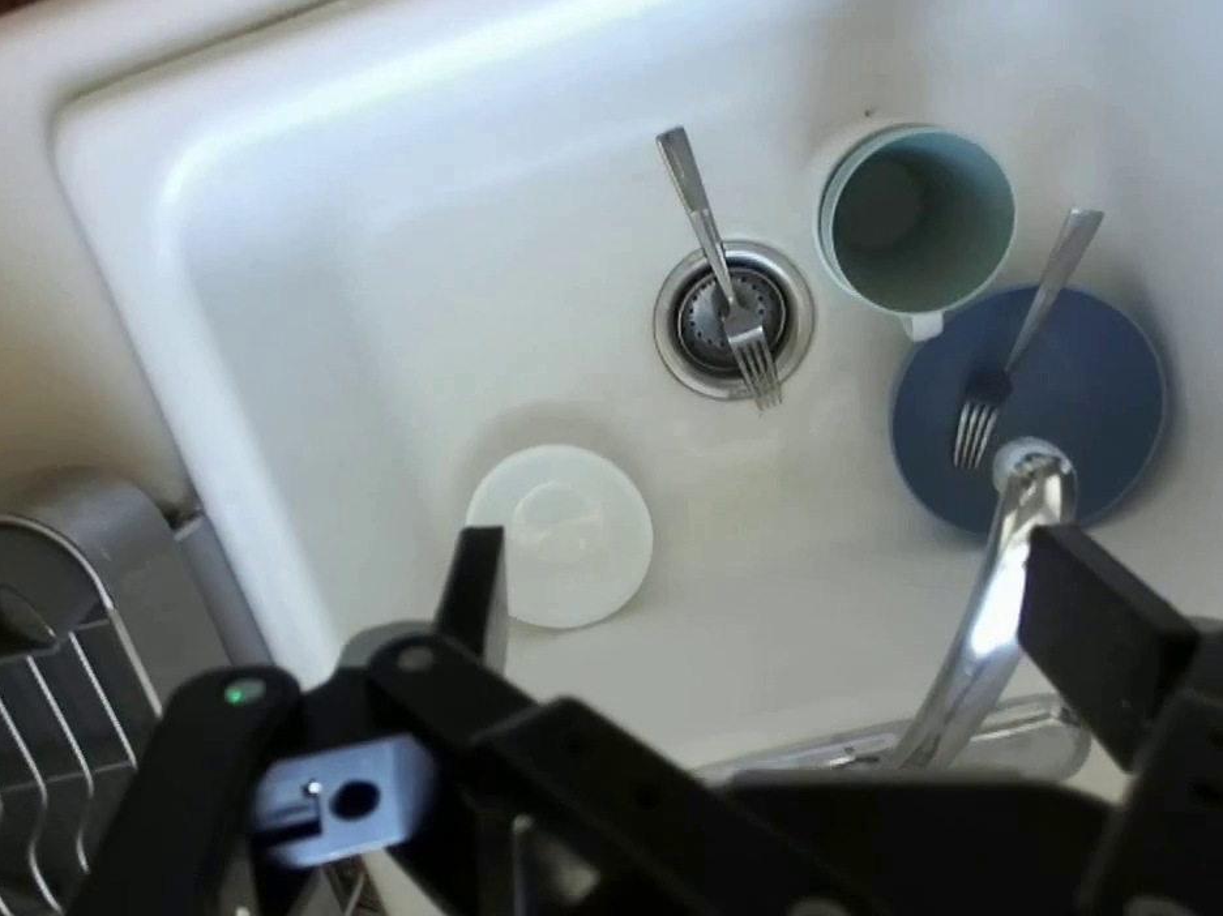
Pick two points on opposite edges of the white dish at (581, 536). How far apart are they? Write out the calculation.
Real size ≈ 13.7 cm
Opposite edges: (524, 449), (605, 617)
Size in pixels = √((605 - 524)² + (617 - 449)²) = 187 px
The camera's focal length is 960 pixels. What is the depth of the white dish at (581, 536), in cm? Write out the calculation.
Distance = focal length × real size / size in pixels = 960 × 13.7 / 187 = 70.3 cm
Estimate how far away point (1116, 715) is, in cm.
13.2
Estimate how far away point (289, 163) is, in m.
0.562
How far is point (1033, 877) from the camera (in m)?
0.083
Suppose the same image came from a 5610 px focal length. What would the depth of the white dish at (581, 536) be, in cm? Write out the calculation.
Distance = focal length × real size / size in pixels = 5610 × 13.7 / 187 = 411.0 cm
